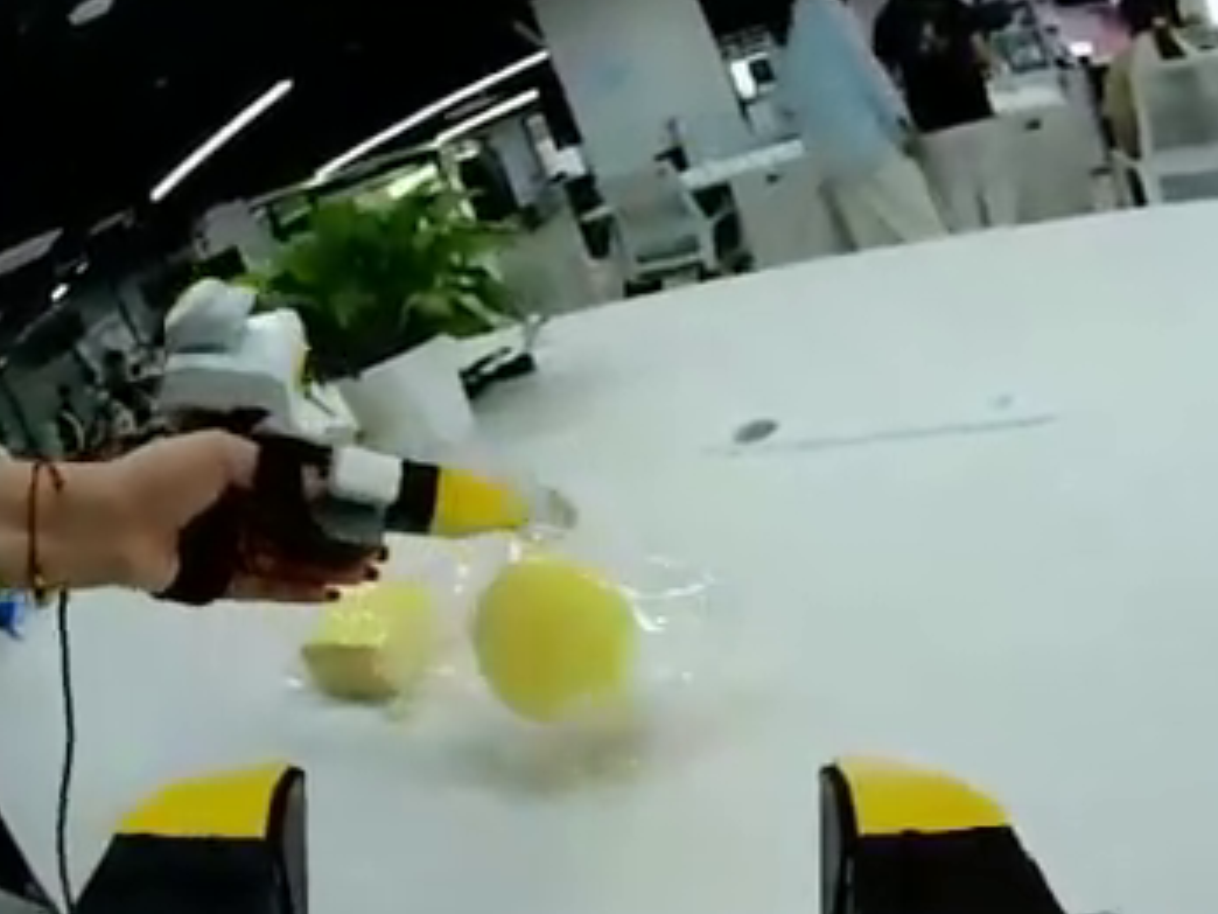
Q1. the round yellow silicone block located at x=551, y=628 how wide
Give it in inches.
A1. ~3.0 in.

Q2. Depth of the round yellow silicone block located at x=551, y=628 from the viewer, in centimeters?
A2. ~33.9 cm.

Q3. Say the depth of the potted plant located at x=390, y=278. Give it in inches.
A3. ~31.7 in.

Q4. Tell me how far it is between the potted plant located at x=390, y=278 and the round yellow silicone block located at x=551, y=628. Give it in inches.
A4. ~22.6 in.

